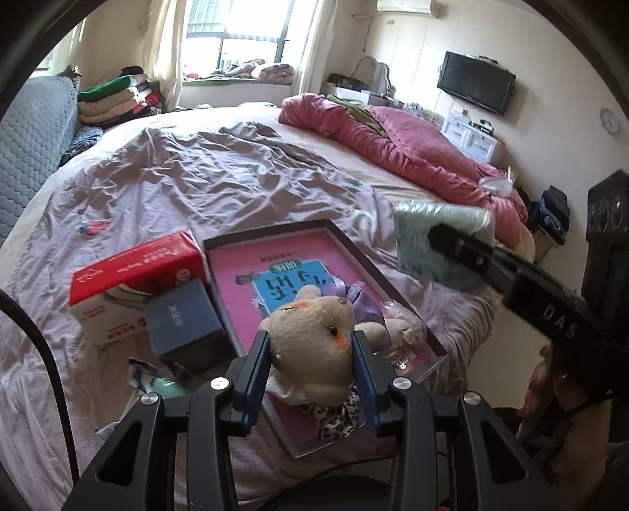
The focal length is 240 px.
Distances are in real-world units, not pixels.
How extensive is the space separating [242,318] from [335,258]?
18.4cm

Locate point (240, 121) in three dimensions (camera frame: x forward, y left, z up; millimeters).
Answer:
(810, 282, 527)

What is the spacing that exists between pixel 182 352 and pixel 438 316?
35.5 centimetres

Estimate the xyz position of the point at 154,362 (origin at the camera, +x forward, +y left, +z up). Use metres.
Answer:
(0.209, 0.181, -0.117)

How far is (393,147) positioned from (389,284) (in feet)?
2.424

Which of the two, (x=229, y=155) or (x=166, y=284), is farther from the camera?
(x=229, y=155)

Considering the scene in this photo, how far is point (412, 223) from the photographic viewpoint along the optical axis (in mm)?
157

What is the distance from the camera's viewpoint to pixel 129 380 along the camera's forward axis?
16.6 centimetres

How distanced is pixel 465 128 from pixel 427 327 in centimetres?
214.3

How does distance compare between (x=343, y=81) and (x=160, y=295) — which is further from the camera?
(x=343, y=81)

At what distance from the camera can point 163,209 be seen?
42.4 cm

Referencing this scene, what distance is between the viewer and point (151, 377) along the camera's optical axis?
0.184 m

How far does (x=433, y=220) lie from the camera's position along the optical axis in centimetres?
14.2

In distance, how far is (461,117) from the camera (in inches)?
66.53

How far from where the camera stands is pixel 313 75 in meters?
2.469

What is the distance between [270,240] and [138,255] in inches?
8.35

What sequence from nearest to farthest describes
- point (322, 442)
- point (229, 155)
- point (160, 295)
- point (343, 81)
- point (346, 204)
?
point (322, 442) → point (160, 295) → point (346, 204) → point (229, 155) → point (343, 81)

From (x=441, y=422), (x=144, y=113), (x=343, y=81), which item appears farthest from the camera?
(x=343, y=81)

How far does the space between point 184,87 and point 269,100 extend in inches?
42.86

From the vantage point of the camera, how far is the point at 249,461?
15.7cm

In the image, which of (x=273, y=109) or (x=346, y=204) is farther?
(x=273, y=109)

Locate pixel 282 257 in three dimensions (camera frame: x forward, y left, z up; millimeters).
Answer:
(369, 49, -3)

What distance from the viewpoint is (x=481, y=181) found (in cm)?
79.4
